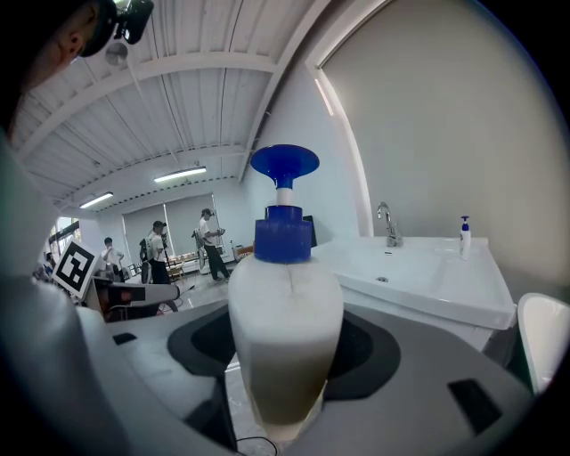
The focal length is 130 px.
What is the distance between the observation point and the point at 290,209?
76 mm

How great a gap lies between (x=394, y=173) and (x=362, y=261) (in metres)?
0.691

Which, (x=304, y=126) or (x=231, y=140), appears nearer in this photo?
(x=304, y=126)

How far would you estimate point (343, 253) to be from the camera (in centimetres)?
71.1

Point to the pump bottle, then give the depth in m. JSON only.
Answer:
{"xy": [285, 330], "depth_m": 0.058}

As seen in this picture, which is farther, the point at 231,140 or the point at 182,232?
the point at 182,232

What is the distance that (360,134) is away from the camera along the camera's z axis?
2.791ft

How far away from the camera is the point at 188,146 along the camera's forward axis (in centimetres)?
204.8

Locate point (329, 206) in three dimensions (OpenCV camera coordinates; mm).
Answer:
(398, -215, 1132)

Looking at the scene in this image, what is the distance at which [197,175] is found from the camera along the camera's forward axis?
129.76 inches

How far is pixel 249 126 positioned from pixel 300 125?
1.461 meters

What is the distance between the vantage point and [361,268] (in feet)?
1.537

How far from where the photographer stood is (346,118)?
0.903 m

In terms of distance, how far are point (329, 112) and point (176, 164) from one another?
9.653 ft

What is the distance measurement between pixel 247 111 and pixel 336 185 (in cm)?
198.6

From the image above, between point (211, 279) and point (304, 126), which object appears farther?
point (211, 279)

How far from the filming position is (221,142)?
232.3 centimetres

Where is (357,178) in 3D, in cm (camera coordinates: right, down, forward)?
(56.4, -40.3, 92.7)
